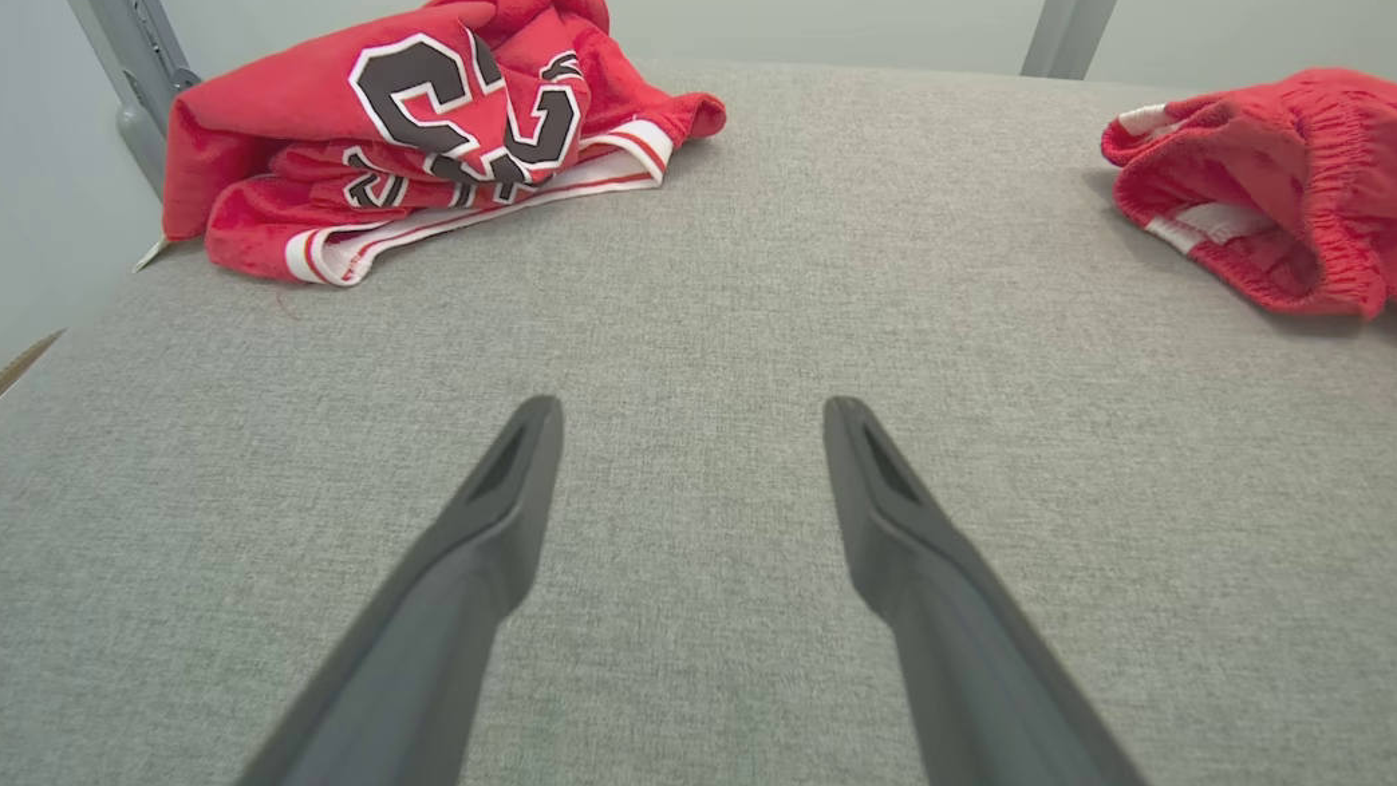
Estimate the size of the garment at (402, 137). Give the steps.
Real span ≈ 21.8 cm
Edges: (163, 215), (629, 64)
Span in the image = √((629 − 163)² + (215 − 64)²) = 490 px
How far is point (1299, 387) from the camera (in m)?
0.22
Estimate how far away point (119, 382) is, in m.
0.23
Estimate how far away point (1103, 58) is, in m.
0.70
